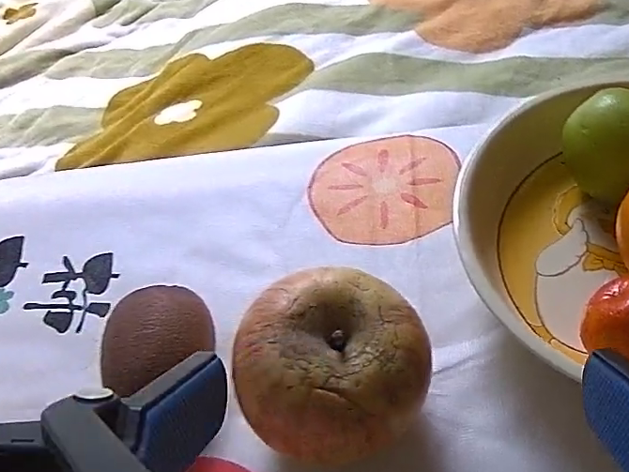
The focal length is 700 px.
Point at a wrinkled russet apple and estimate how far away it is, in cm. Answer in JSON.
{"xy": [332, 366], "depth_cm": 22.0}
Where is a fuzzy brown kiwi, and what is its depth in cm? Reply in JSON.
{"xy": [156, 333], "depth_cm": 26.0}
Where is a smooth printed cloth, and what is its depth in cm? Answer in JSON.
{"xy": [229, 230], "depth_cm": 34.8}
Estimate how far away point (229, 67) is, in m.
0.77
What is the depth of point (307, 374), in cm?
21.6
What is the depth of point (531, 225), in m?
0.32
